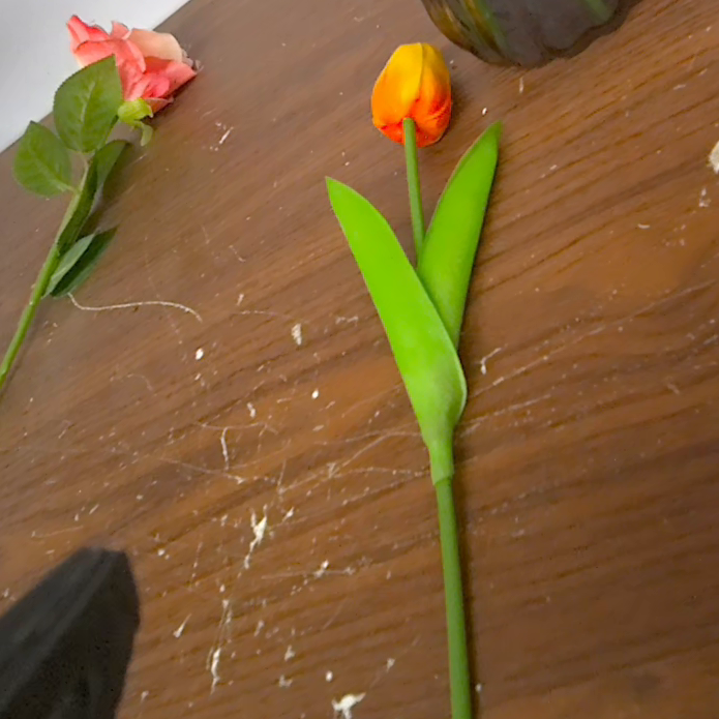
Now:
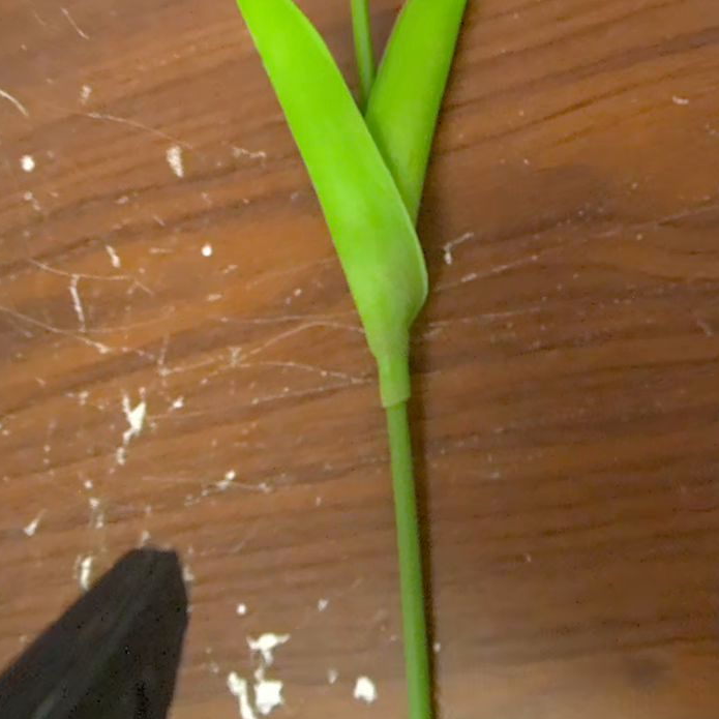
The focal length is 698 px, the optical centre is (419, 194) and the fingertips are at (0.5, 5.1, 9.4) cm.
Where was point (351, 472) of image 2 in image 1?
[413, 548]
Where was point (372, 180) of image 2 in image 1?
[423, 314]
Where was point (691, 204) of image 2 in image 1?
[656, 297]
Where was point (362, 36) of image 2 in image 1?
[417, 220]
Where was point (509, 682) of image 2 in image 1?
[536, 709]
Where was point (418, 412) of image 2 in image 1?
[462, 490]
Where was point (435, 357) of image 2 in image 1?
[474, 446]
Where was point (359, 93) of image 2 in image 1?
[413, 256]
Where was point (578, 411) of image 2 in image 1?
[582, 470]
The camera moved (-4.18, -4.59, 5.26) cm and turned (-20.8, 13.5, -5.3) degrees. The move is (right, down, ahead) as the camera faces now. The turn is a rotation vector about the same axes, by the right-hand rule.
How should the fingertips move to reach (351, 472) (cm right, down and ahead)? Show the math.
Same point in image 1: (413, 548)
Lens distortion: small
With the camera's turn undone = (413, 548) rotated by (20.8, -13.5, 5.3) degrees = (234, 265)
Shift in y = 265 − 472 = -207 px
Pixels from centre = 265 − 194 = 71 px
Depth = (focal length × move down − pixels from centre × move ahead) ÷ shift = (698 × (-4.59) − 71 × 5.26) ÷ (-207) = (-3203.82 − 373.46) ÷ (-207) = -3577.28 ÷ (-207) = 17.3 cm
Right of the camera ≈ -1.7 cm
Down from the camera ≈ 6.4 cm
From the fingertips = (right, down, depth) − fingertips = (-1.7, 6.4, 17.3) − (0.5, 5.1, 9.4) = (-2.2, 1.3, 7.9) cm
Would the fingertips close on that exact spot? no
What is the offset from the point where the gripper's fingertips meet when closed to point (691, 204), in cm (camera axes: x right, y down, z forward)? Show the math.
Same point in image 1: (656, 297)
Lens distortion: small
With the camera's turn undone = (656, 297) rotated by (20.8, -13.5, 5.3) degrees = (485, 54)
Shift in x = 485 − 691 = -206 px
Pixels from centre = 485 − 419 = 66 px
Depth = (focal length × move right − pixels from centre × move ahead) ÷ shift = (698 × (-4.18) − 66 × 5.26) ÷ (-206) = (-2917.64 − 347.16) ÷ (-206) = -3264.8 ÷ (-206) = 15.8 cm
Right of the camera = (x − centre x) × depth ÷ focal length = (691 − 419) × 15.8 ÷ 698 = 6.2 cm
Down from the camera = (y − centre y) × depth ÷ focal length = (204 − 194) × 15.8 ÷ 698 = 0.2 cm
From the fingertips = (right, down, depth) − fingertips = (6.2, 0.2, 15.8) − (0.5, 5.1, 9.4) = (5.7, -4.9, 6.4) cm
Would the fingertips close on that exact spot? no
